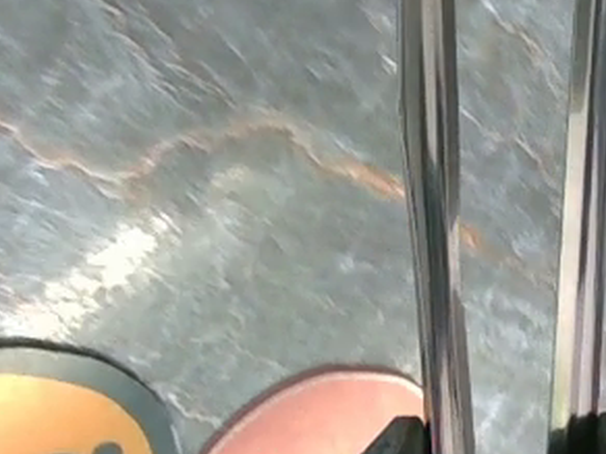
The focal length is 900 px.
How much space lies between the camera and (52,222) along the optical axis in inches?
9.38

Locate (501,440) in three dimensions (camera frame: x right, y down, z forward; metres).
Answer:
(0.069, 0.075, 0.304)

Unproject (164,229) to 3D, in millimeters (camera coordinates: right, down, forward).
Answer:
(-34, 1, 246)

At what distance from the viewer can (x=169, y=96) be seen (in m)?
0.234

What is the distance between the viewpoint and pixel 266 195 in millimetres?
250

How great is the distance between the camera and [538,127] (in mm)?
264

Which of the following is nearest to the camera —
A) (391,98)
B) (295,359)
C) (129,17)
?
(129,17)

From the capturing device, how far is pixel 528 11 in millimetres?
250

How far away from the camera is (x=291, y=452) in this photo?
0.282m

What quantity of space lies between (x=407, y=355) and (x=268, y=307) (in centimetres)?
4.9

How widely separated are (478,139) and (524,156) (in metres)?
0.017

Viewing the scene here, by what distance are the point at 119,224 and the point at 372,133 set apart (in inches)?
2.72

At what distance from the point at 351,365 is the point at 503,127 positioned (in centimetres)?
8.5

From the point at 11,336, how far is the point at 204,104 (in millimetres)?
76

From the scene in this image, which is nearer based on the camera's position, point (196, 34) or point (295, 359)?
point (196, 34)

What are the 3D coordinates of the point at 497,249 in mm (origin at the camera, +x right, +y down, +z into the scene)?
(60, 7, 275)

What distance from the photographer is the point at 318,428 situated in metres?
0.281

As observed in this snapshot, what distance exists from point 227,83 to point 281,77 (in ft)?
0.044

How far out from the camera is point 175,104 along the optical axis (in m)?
0.236

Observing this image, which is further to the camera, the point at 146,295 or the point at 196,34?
the point at 146,295

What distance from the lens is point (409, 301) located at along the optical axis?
27.4 centimetres

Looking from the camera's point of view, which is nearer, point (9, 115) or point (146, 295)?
point (9, 115)

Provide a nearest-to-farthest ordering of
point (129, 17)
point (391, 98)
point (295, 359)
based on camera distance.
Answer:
point (129, 17) → point (391, 98) → point (295, 359)
